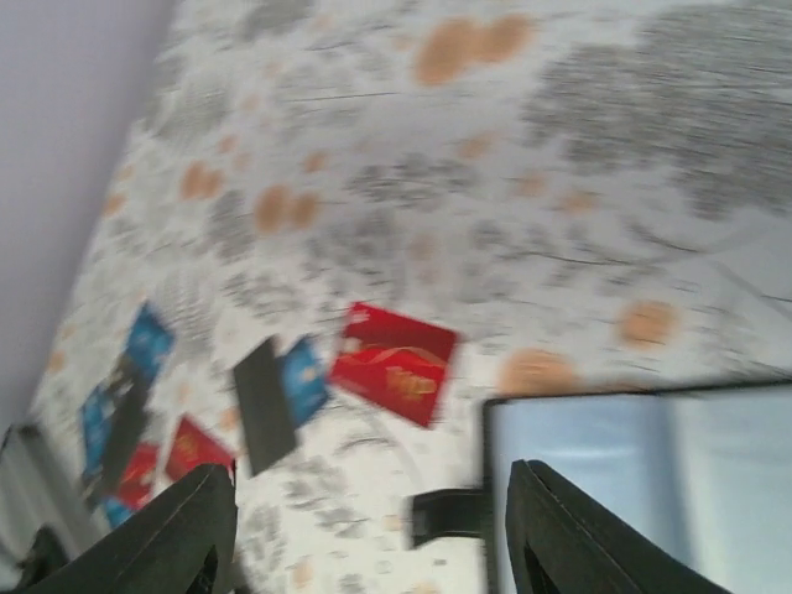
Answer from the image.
In the horizontal range covered by the red card at (395, 349) and the black VIP card at (270, 438), is the red card at (395, 349) at the left or right end? -> right
Would a rule saying the gripper must be to the left of the black VIP card at (270, 438), in the camera's view, be satisfied? -> no
